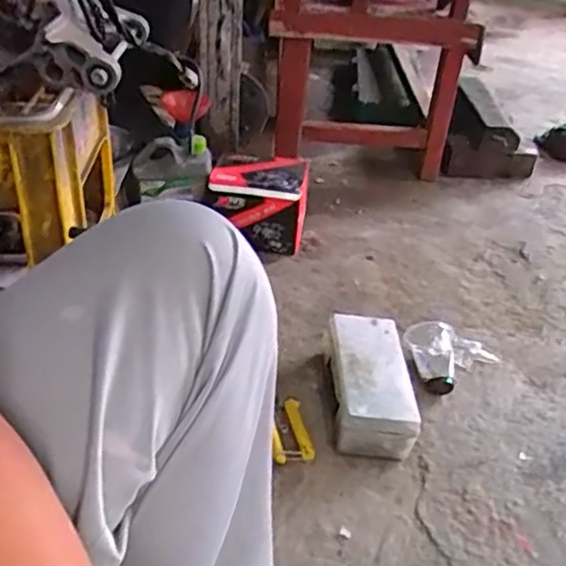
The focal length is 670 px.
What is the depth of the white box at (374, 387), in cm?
91.7
